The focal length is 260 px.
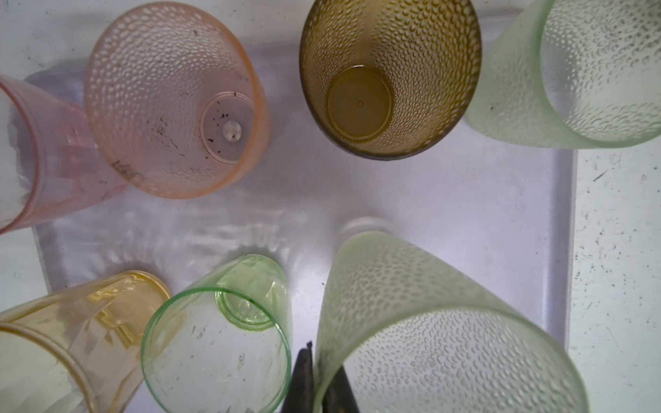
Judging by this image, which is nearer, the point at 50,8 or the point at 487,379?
the point at 487,379

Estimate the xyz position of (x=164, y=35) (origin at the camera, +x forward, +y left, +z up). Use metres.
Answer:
(0.113, 0.074, 0.071)

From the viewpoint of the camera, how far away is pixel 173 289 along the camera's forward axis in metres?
0.197

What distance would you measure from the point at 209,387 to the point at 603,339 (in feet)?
0.970

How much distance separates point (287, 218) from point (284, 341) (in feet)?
0.285

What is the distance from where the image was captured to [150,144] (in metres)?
0.136

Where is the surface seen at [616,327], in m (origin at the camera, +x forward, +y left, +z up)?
(0.219, -0.224, -0.090)

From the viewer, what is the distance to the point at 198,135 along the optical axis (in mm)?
177

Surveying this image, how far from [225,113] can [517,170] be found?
0.686 feet

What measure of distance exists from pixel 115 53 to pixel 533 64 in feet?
0.573

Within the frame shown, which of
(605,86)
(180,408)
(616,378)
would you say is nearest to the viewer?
(180,408)

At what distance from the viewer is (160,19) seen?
0.347 feet

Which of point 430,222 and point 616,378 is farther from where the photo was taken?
point 616,378

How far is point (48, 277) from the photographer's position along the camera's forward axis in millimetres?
180

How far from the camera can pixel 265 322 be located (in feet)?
0.662

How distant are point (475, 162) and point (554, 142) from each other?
65 mm

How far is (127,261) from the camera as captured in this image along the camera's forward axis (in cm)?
19.3

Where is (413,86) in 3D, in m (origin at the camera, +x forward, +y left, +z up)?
(0.158, -0.048, 0.066)

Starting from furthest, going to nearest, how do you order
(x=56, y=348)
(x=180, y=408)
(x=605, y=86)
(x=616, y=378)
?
(x=616, y=378) → (x=605, y=86) → (x=180, y=408) → (x=56, y=348)

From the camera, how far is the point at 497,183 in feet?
0.644

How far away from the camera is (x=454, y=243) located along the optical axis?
0.660 feet

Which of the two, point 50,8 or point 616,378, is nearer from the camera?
point 50,8
